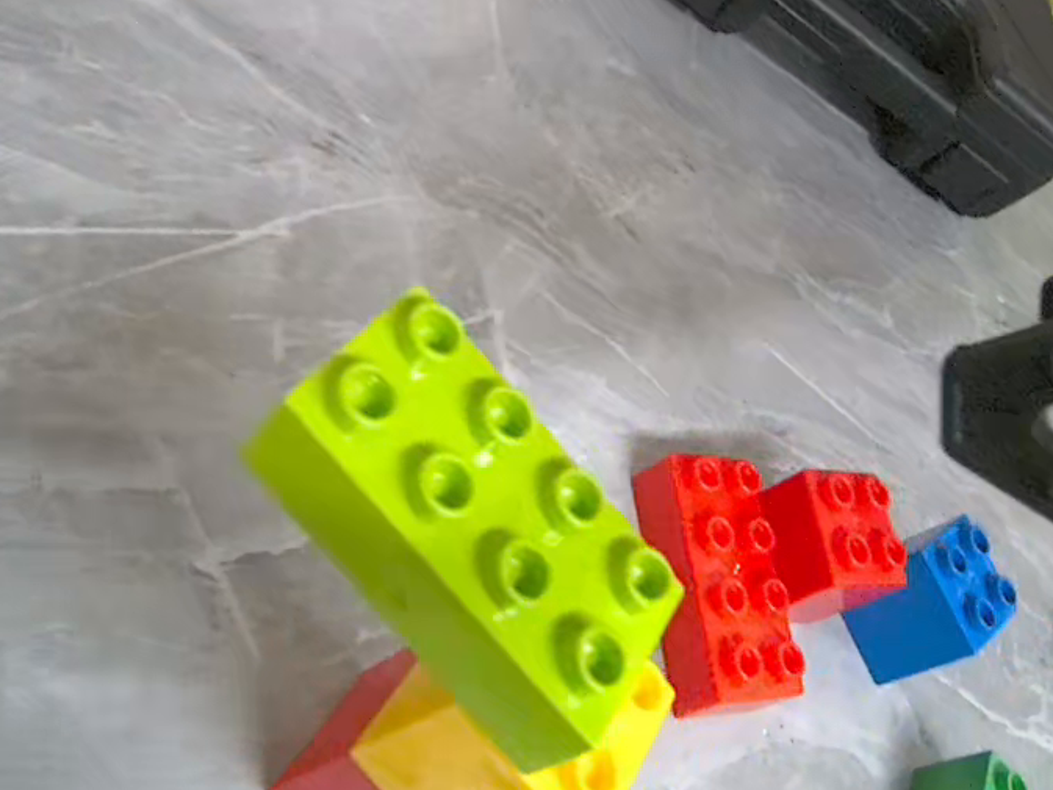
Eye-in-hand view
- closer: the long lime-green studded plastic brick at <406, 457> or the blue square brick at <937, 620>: the long lime-green studded plastic brick
